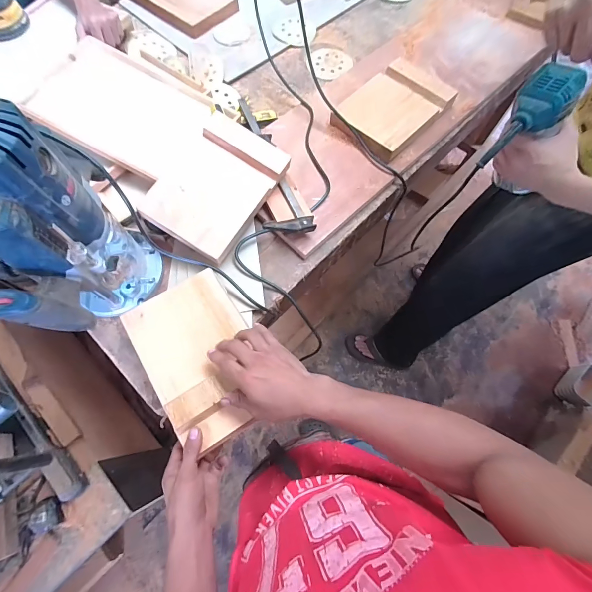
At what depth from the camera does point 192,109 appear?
70.2 cm

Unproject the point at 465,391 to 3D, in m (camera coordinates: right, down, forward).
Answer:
(0.710, 0.403, 1.363)

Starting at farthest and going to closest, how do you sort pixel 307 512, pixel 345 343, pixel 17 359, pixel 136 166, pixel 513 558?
1. pixel 345 343
2. pixel 17 359
3. pixel 136 166
4. pixel 307 512
5. pixel 513 558

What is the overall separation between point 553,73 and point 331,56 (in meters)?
0.585

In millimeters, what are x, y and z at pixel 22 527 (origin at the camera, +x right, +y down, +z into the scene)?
(-610, 518, 724)

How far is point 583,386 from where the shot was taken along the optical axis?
4.185ft

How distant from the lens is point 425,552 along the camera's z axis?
9.40 inches

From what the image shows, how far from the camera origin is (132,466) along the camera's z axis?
86.0cm

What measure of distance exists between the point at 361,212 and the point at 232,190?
268mm

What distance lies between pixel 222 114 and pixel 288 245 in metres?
0.323

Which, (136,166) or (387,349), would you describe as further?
(387,349)

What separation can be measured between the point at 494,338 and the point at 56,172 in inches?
63.28

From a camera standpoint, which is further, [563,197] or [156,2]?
[156,2]

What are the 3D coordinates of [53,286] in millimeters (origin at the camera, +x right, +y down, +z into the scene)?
(-321, -12, 429)

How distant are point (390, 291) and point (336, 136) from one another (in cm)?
93.6

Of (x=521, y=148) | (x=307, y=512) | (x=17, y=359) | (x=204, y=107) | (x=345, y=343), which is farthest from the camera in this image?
(x=345, y=343)

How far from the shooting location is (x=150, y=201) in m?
0.583

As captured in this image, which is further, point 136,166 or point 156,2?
point 156,2

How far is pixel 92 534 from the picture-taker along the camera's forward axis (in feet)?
2.347

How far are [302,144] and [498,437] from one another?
0.649 metres

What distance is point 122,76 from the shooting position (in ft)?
2.395

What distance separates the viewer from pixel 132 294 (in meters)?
0.580

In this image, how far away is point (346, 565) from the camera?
0.289 meters
